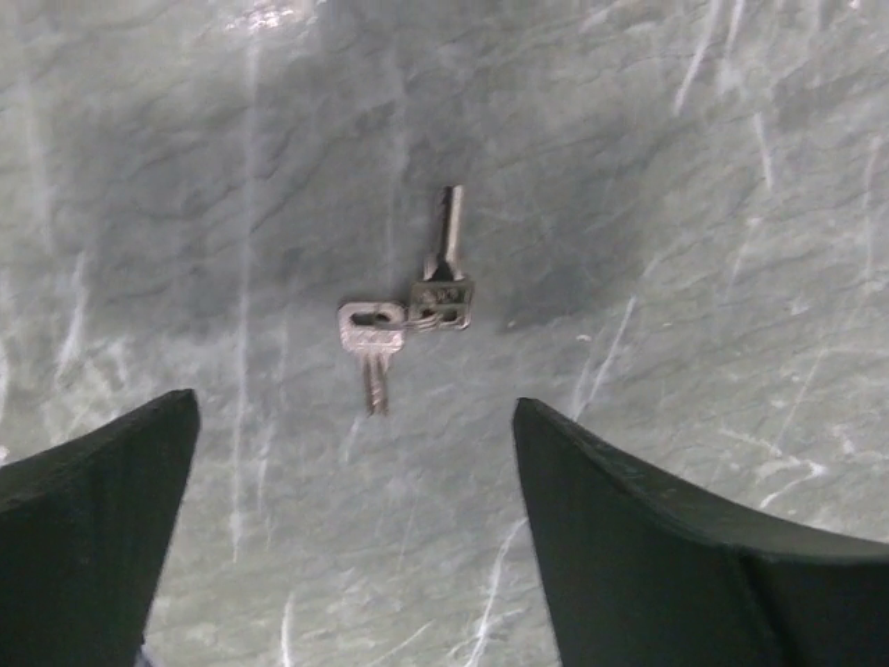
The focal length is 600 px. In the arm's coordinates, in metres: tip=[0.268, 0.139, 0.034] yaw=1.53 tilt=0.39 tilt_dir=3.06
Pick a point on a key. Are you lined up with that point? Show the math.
Key: at (370, 320)
Spot straight below the gripper: (356, 356)
Offset right in the image ≈ 0.004 m
Offset up in the image ≈ 0.011 m
Image right, in the arm's axes = (cos(yaw), sin(yaw)) = (cos(1.53), sin(1.53)) = (0.041, 0.999)
Image up, in the arm's axes = (-sin(yaw), cos(yaw)) = (-0.999, 0.041)
Move = offset right × image right + offset up × image up = 0.004 × (0.041, 0.999) + 0.011 × (-0.999, 0.041) = (-0.011, 0.004) m
New position = tip + move = (0.268, 0.139) + (-0.011, 0.004) = (0.257, 0.143) m
Distance to move = √((-0.011)² + 0.004²) = 0.012 m
Lined up (within 0.02 m)? 0.012 < 0.02, so yes
